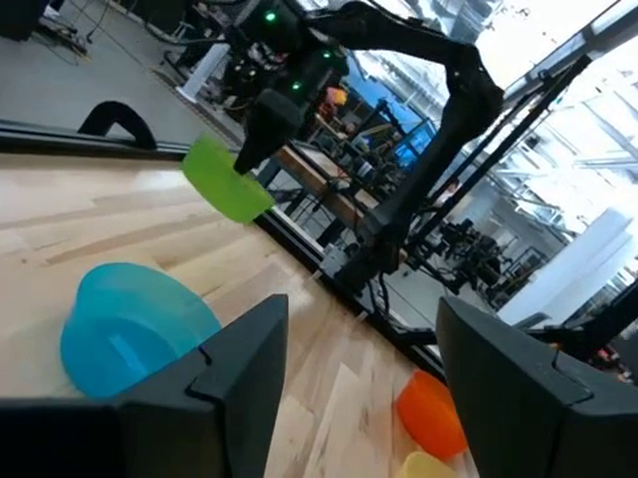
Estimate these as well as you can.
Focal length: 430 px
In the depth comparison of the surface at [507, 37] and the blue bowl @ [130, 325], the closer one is the blue bowl @ [130, 325].
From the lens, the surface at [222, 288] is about 0.5 metres away.
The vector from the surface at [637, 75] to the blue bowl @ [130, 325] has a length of 4.5 metres.
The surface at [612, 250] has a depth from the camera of 3.7 metres.
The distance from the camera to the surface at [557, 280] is 3.8 metres.
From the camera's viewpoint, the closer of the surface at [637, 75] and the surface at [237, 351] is the surface at [237, 351].
